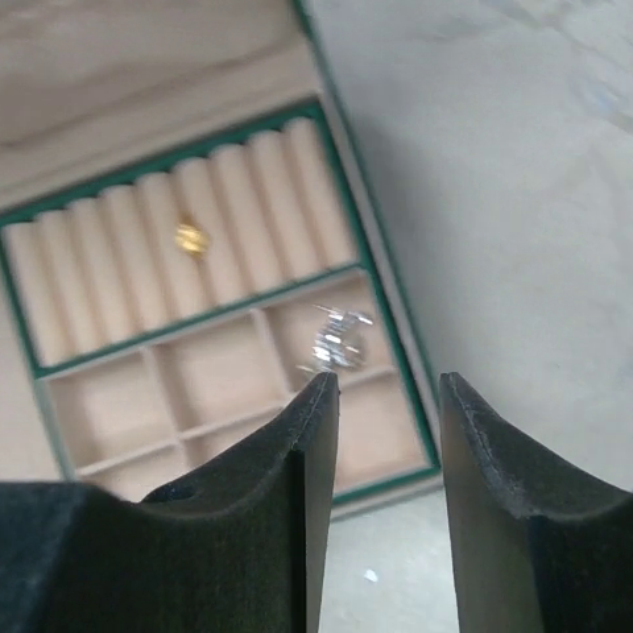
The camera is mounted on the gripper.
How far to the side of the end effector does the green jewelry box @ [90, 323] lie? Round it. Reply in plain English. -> I'd say 12 cm to the left.
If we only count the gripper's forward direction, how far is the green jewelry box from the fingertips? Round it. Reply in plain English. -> 7 cm forward.
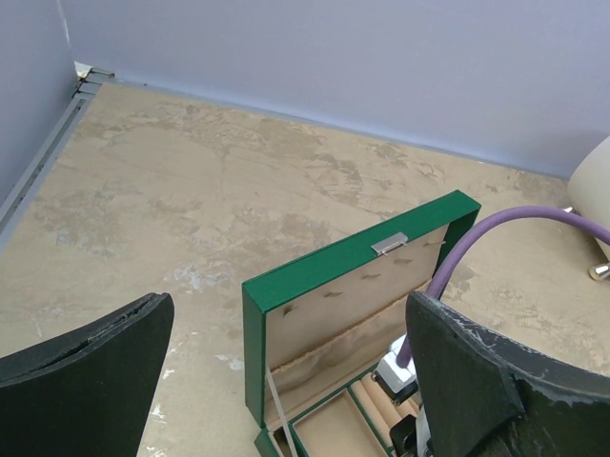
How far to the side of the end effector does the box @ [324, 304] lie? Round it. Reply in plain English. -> I'd say 2 cm to the right.
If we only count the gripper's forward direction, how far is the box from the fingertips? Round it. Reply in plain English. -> 10 cm forward.
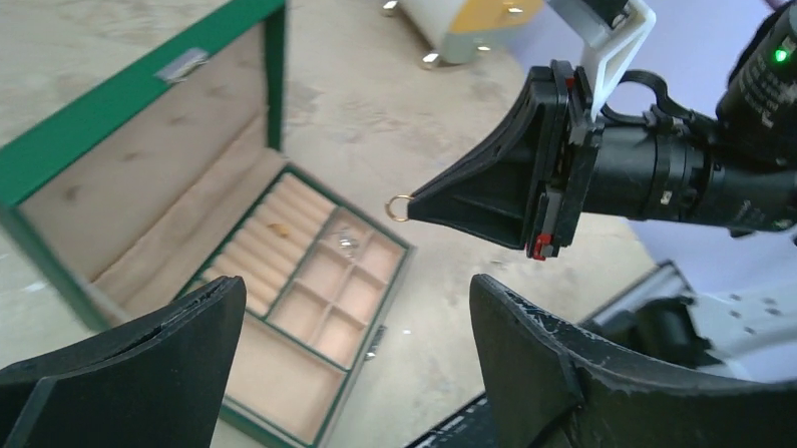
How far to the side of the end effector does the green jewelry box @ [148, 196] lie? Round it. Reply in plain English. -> I'd say 15 cm to the left.
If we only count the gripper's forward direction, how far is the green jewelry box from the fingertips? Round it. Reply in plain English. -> 12 cm forward.
